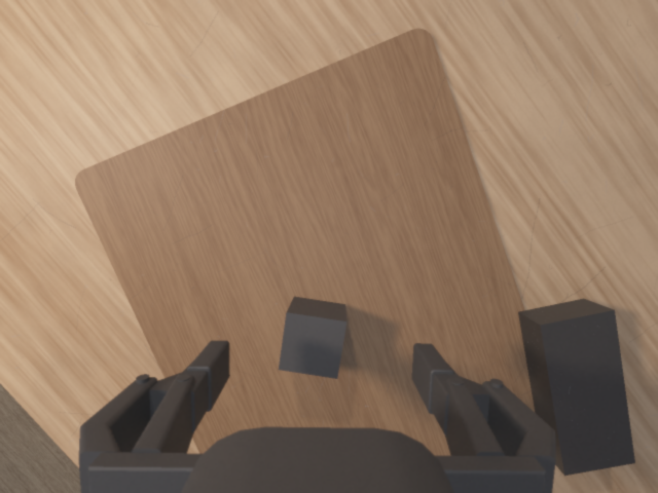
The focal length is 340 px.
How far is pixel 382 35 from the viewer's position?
222 mm

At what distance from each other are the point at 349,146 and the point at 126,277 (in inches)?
7.21

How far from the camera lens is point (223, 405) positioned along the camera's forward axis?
0.253 metres

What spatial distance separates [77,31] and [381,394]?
0.328 m

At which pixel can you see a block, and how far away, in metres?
(313, 337), 0.206 metres

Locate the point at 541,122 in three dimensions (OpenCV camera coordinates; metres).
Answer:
(0.142, -0.083, 0.226)

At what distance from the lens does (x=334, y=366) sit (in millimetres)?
208

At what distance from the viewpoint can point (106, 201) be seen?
23.7cm

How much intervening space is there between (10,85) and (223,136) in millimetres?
151

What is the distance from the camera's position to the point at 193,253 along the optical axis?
0.787ft

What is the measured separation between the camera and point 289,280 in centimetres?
24.0

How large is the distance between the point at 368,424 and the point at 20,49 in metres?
0.358

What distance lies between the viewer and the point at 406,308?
0.789 feet

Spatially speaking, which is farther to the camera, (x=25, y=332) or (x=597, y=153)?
(x=25, y=332)

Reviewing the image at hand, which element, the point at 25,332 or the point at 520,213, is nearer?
the point at 520,213

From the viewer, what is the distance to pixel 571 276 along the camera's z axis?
0.237 meters

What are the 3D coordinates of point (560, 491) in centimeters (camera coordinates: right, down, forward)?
(17.6, 18.6, 25.7)
